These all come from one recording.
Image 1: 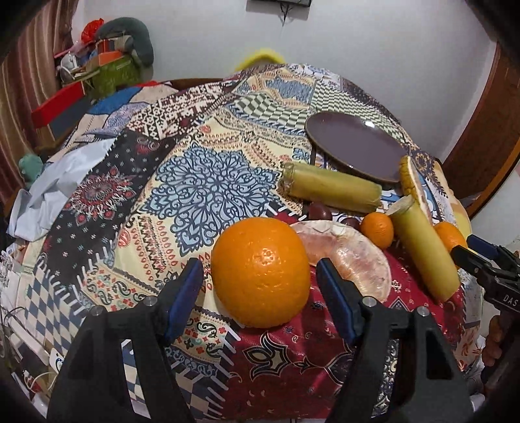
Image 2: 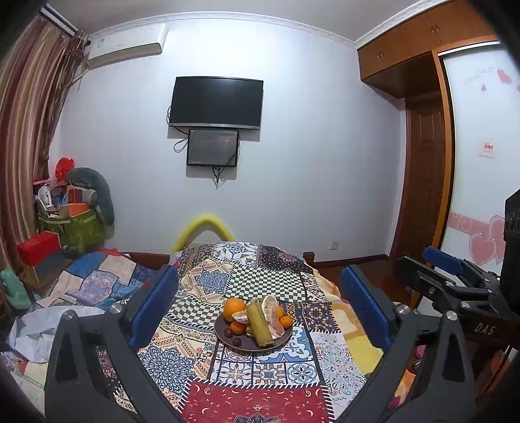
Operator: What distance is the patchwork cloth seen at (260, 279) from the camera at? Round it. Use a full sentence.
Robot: From the viewpoint of this photo, the patchwork cloth seen at (260, 279) is 70 centimeters away.
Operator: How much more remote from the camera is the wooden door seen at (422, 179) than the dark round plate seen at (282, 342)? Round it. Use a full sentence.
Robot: The depth of the wooden door seen at (422, 179) minus the depth of the dark round plate seen at (282, 342) comes out to 122 centimeters.
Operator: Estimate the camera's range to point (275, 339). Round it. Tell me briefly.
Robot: From the lens, point (275, 339) is about 40 centimeters away.
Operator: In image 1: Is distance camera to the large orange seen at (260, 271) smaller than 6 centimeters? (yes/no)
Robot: no
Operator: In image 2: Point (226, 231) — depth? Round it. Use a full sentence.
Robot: From where the picture was taken, point (226, 231) is about 167 centimeters away.
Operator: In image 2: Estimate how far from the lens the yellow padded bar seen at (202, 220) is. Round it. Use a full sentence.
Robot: Relative to the camera, the yellow padded bar seen at (202, 220) sits at a depth of 159 centimeters.
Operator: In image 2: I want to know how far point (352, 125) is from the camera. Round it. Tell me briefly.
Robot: Measured from the camera, point (352, 125) is 170 centimeters away.
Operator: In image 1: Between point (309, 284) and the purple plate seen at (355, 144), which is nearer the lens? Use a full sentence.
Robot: Depth-wise, of the purple plate seen at (355, 144) and point (309, 284), the nearer is point (309, 284).
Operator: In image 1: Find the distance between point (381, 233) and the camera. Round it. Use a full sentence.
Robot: From where the picture was taken, point (381, 233) is about 15 centimeters away.
